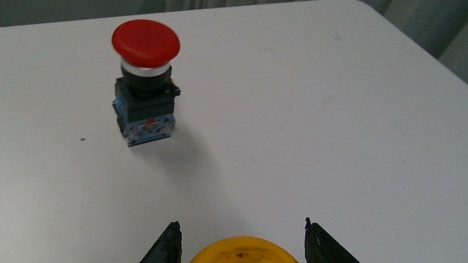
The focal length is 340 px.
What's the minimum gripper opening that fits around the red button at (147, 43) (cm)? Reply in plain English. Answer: The red button at (147, 43) measures 3.7 cm across.
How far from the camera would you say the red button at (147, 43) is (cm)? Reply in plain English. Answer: The estimated depth of the red button at (147, 43) from the camera is 18.6 cm.
